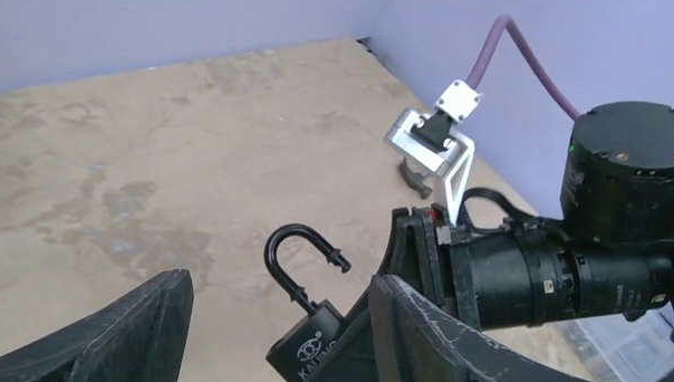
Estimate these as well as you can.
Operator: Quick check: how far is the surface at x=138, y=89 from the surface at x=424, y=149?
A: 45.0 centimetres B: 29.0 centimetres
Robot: A
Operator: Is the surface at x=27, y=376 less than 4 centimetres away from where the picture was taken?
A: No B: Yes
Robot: A
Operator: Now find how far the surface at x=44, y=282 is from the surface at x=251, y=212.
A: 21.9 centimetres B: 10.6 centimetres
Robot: A
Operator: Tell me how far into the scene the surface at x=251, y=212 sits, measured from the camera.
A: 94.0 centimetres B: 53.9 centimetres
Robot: B
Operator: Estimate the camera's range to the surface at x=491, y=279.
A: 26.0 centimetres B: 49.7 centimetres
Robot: A
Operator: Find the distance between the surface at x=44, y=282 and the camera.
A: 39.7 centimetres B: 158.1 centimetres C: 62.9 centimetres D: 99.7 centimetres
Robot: A
